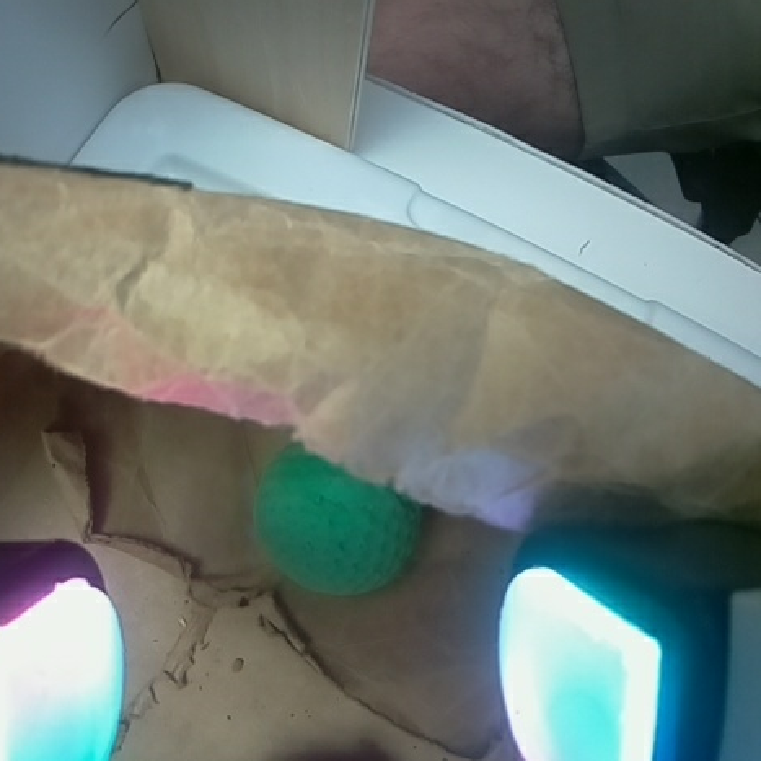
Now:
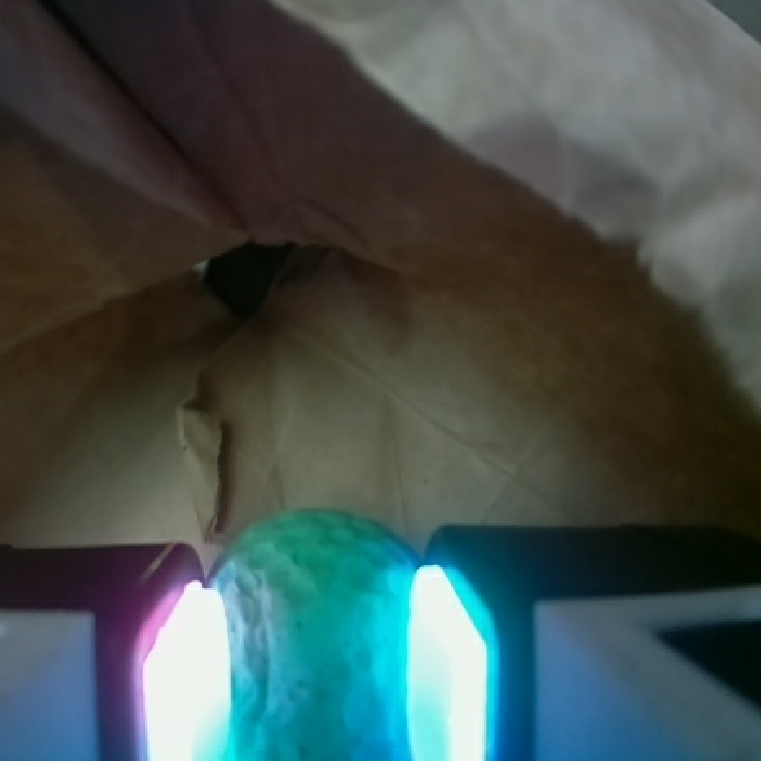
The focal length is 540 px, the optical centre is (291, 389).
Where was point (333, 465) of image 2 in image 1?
[191, 457]
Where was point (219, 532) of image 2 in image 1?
[96, 532]
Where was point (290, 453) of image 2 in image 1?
[153, 453]
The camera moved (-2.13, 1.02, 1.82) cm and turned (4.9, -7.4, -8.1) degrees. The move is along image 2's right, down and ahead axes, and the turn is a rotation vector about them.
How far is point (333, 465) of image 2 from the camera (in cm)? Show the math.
Same point in image 1: (191, 457)
Lens distortion: small
Corrected for the turn = (191, 457) rotated by (-4.9, 7.4, 8.1) degrees = (249, 493)
Parallax in x = 249 − 333 = -84 px
Pixels from centre = 249 − 291 = -42 px
Depth = (focal length × move right − pixels from centre × move ahead) / parallax = (540 × (-2.13) − (-42) × 1.82) / (-84) = (-1150.2 − (-76.44)) / (-84) = -1073.76 / (-84) = 12.8 cm
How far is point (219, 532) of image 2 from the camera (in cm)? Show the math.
Same point in image 1: (96, 532)
Lens distortion: small
Corrected for the turn = (96, 532) rotated by (-4.9, 7.4, 8.1) degrees = (147, 552)
Parallax in x = 147 − 219 = -72 px
Pixels from centre = 147 − 291 = -144 px
Depth = (focal length × move right − pixels from centre × move ahead) / parallax = (540 × (-2.13) − (-144) × 1.82) / (-72) = (-1150.2 − (-262.08)) / (-72) = -888.12 / (-72) = 12.3 cm
